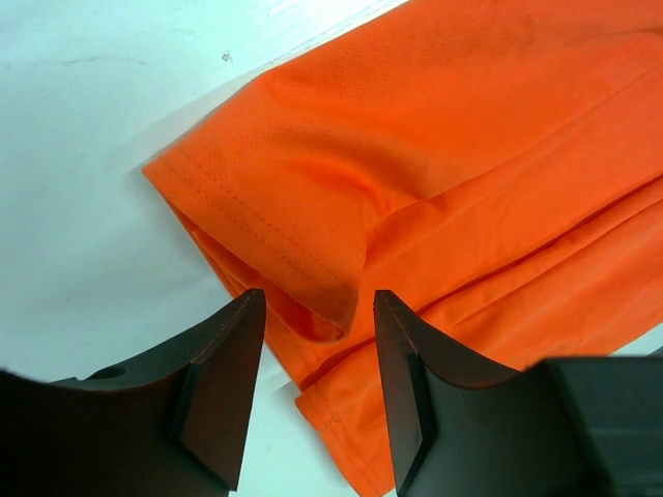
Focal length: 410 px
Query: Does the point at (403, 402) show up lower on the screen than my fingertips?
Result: Yes
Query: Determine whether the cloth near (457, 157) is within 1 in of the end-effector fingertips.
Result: No
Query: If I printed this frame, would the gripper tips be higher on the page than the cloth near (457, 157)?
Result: No
